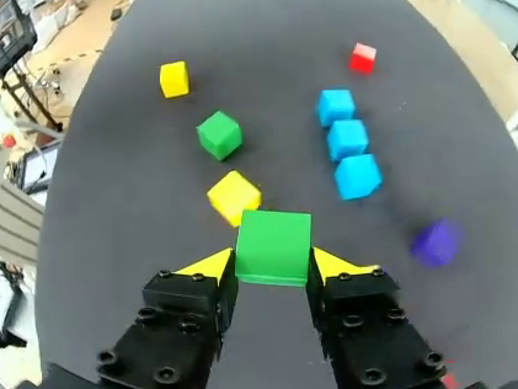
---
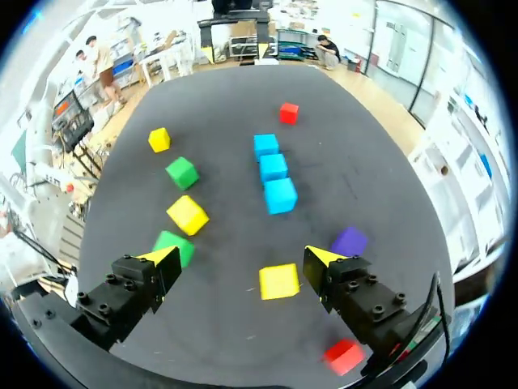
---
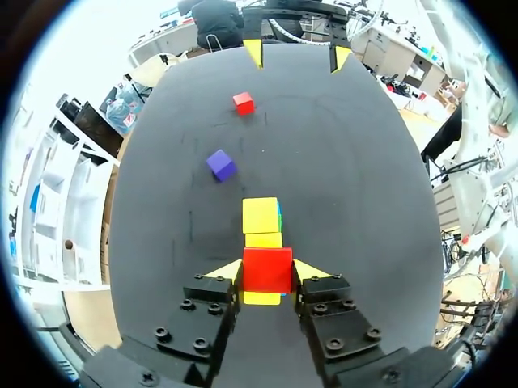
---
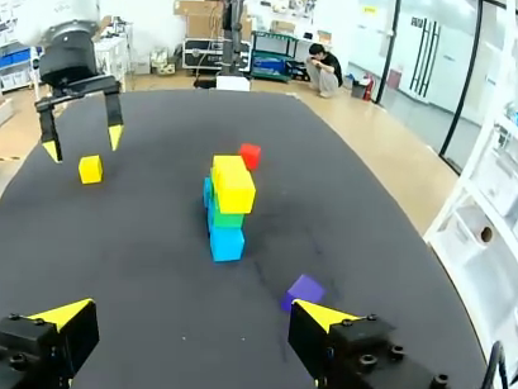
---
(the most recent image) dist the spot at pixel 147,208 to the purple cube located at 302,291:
21.9cm.
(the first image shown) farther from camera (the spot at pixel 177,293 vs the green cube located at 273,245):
The green cube located at 273,245.
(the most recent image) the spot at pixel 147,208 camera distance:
32.6cm.
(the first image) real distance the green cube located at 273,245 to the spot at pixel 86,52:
231.8cm.
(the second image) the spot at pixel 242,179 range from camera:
24.1cm.
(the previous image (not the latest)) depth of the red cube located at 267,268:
10.4cm.
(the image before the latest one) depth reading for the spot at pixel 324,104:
29.8cm.
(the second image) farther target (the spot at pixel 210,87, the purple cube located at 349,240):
The spot at pixel 210,87.
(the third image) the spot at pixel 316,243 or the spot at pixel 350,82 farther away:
The spot at pixel 350,82.
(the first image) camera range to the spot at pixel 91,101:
29.7cm.
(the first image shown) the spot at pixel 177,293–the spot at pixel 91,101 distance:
34.8cm.
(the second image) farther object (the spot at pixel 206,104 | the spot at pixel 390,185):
The spot at pixel 206,104.
